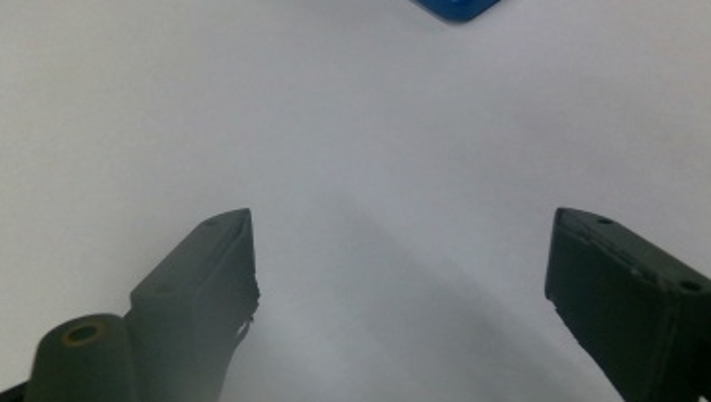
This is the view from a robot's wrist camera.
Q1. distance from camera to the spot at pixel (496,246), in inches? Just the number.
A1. 5.5

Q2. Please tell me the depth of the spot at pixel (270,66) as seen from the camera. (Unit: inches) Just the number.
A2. 7.4

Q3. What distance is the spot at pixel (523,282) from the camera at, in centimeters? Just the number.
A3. 13.5

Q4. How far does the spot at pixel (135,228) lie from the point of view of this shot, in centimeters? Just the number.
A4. 15.6

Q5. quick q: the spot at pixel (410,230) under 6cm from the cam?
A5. no

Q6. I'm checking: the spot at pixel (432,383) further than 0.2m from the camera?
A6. no

